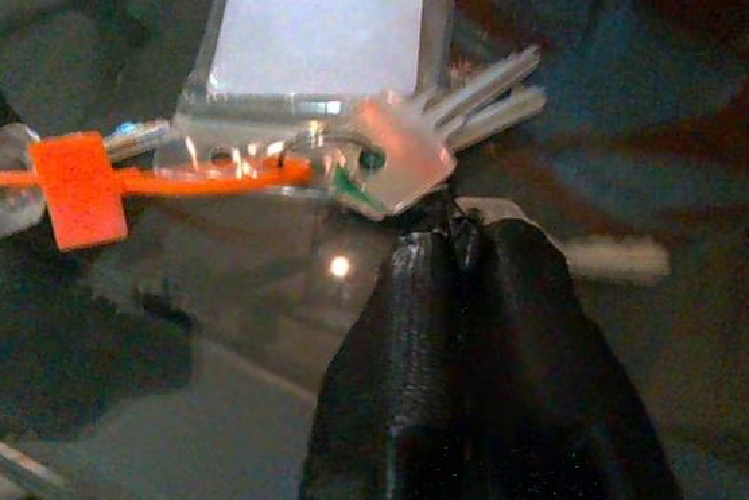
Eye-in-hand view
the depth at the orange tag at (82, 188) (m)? 0.116 metres.
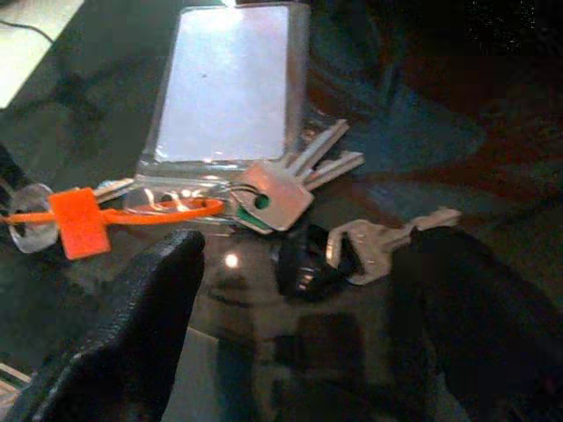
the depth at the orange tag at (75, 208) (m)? 0.124 metres.
